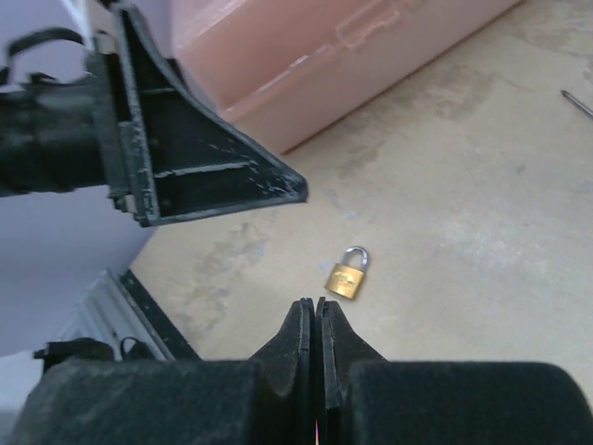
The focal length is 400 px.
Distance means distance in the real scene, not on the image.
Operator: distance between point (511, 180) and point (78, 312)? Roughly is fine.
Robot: roughly 27 in
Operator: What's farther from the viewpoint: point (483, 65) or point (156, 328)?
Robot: point (156, 328)
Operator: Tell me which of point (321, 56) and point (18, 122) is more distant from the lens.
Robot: point (321, 56)
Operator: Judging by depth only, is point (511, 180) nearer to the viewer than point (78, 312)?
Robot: yep
